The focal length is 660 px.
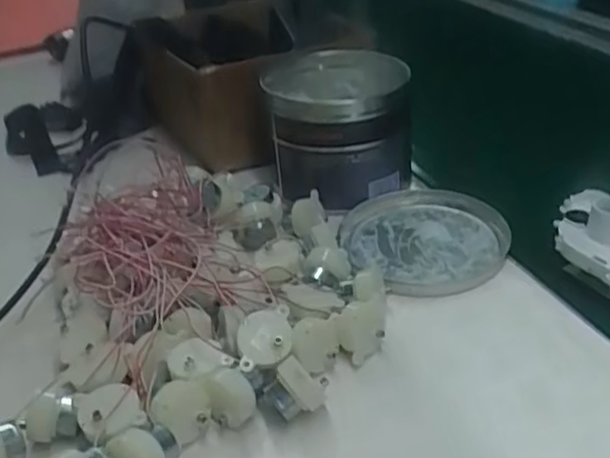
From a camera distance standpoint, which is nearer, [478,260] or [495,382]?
[495,382]

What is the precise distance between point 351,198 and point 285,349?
0.662ft

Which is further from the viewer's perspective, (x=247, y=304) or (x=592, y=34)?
(x=592, y=34)

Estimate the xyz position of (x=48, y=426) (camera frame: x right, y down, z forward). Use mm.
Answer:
(-140, 107, 370)

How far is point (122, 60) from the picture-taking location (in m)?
0.74

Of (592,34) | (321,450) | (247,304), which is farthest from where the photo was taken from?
(592,34)

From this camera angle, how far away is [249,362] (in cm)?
37.5

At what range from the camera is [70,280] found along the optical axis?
0.45 metres

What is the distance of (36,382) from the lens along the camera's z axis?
467mm

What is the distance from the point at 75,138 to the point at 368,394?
45.0 cm

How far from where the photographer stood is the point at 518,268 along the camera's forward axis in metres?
0.48

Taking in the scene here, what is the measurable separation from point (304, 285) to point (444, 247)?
4.98 inches

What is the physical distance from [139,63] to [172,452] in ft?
1.61

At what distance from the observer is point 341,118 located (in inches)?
20.26

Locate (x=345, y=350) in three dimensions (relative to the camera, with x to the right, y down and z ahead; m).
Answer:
(0.025, 0.075, 0.410)

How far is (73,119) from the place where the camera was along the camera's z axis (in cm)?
74.5

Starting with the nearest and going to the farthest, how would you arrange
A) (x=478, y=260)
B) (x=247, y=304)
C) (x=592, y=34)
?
(x=247, y=304), (x=478, y=260), (x=592, y=34)

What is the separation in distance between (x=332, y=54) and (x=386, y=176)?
0.451 ft

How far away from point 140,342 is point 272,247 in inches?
4.86

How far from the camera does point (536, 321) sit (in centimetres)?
43.0

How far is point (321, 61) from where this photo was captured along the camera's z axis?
0.63 meters

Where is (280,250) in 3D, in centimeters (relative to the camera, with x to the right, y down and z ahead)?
(-1.7, 1.6, 47.5)

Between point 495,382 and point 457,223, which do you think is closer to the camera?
point 495,382
